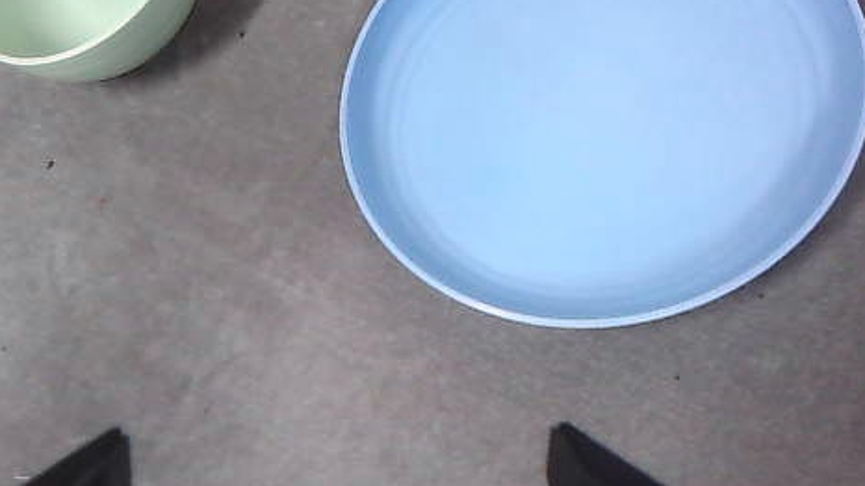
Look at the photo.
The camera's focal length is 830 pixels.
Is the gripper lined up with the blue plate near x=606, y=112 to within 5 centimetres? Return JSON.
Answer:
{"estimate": false}
